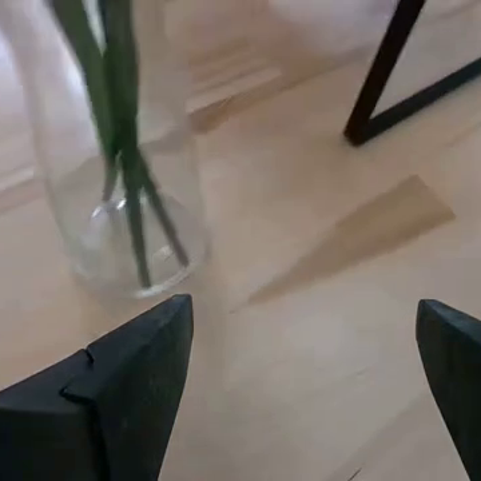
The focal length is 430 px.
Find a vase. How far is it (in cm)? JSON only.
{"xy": [130, 235], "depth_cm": 18.8}
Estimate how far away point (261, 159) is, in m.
0.22
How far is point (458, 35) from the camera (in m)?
0.29
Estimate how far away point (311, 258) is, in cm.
19.7
